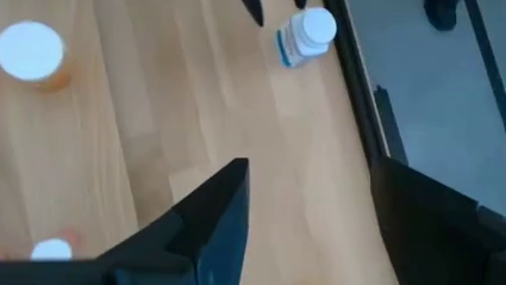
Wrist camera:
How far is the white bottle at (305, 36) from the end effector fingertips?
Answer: I'd put it at 30.9 centimetres.
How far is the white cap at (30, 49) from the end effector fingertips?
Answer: I'd put it at 26.9 centimetres.
